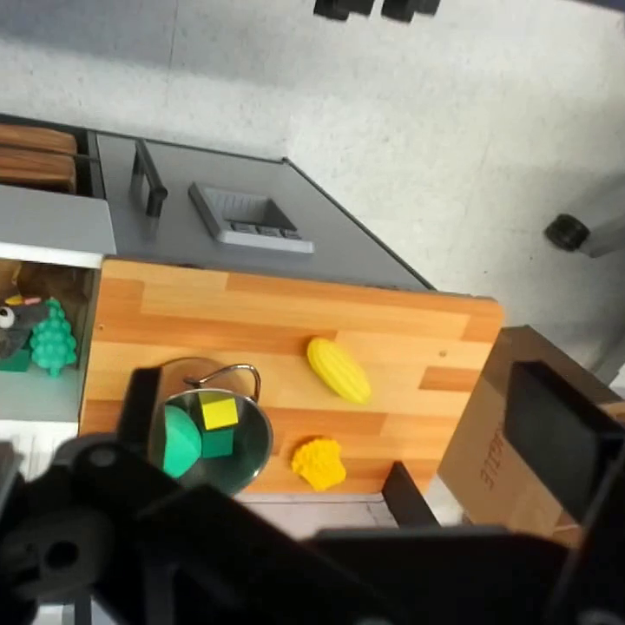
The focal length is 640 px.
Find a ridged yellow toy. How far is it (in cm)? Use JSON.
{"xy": [339, 369], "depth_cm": 56.5}
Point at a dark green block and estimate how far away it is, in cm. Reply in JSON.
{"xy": [218, 443], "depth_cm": 62.5}
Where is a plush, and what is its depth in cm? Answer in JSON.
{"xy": [180, 442], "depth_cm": 59.6}
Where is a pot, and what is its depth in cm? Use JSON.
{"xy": [253, 447], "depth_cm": 62.2}
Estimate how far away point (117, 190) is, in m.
0.729
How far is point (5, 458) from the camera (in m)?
0.112
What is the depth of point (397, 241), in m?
1.270
